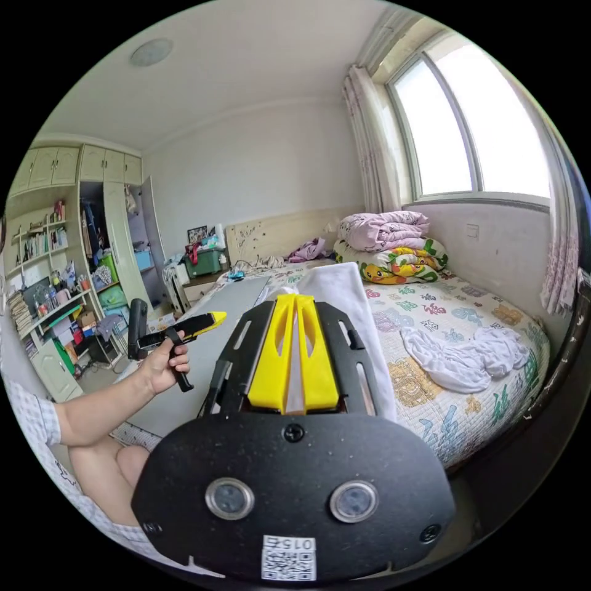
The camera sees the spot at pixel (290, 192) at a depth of 211 cm.
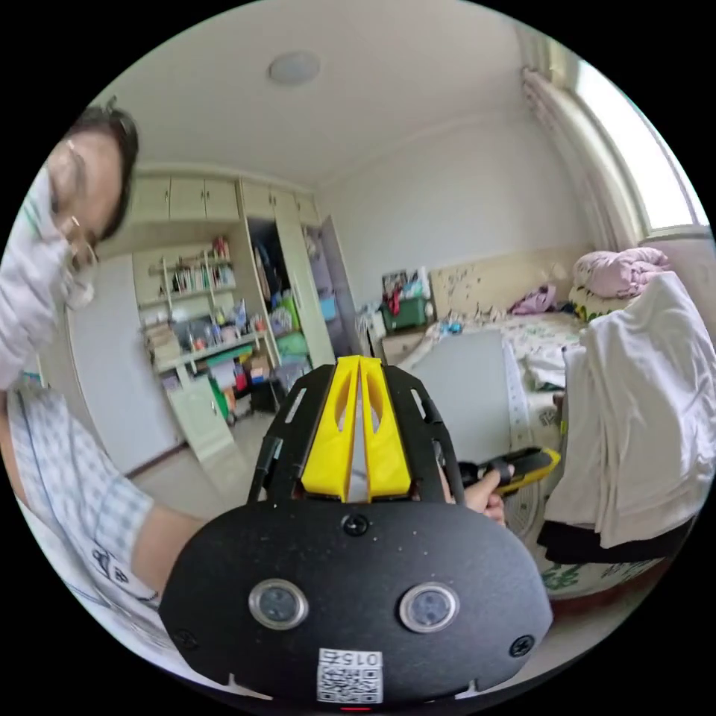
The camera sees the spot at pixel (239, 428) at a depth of 209 cm.
